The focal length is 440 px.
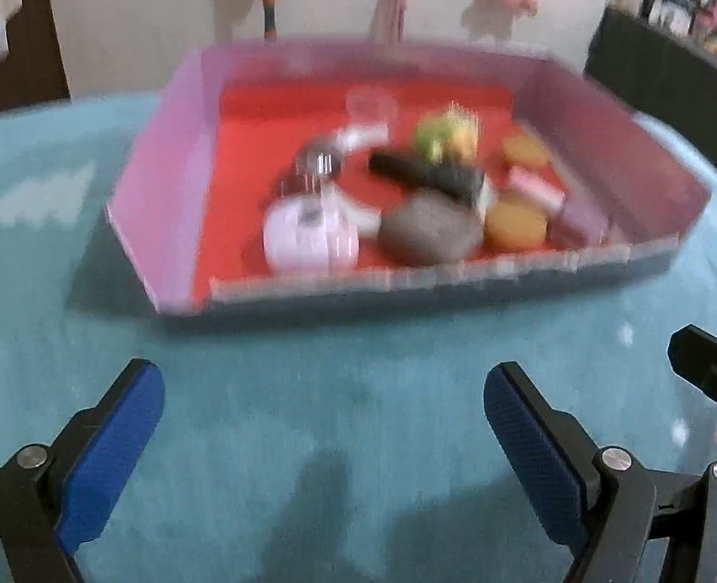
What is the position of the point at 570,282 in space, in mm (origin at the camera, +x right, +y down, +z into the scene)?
(114, -3, 215)

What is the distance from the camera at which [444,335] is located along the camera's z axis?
0.666ft

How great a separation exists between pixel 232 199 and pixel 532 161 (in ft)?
0.701

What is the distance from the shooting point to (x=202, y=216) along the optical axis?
24.6cm

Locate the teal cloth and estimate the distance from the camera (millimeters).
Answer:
(253, 396), 177 millimeters

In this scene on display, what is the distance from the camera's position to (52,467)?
6.3cm

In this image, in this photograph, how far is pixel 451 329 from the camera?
8.09 inches

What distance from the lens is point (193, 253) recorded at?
0.224 m

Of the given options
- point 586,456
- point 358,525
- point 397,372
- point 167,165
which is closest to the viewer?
point 586,456

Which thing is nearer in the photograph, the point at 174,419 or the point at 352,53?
the point at 174,419

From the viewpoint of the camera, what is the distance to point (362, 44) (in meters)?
0.307

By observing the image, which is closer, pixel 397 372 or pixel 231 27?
pixel 397 372

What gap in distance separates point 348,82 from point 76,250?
24.1 centimetres

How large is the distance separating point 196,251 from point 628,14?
5.170ft

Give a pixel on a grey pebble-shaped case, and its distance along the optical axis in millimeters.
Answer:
(428, 229), 225 millimeters

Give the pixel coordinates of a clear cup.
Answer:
(371, 106)

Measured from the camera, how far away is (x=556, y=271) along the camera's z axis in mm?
194

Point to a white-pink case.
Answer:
(311,237)

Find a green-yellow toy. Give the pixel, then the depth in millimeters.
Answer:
(442,134), 278 millimeters

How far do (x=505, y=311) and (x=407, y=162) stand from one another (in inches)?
4.70

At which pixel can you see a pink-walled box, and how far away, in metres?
[155, 190], 0.196 metres

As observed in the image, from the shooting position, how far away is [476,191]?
10.32 inches

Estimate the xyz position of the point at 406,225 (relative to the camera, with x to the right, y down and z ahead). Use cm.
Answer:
(2.5, -3.4, 22.5)
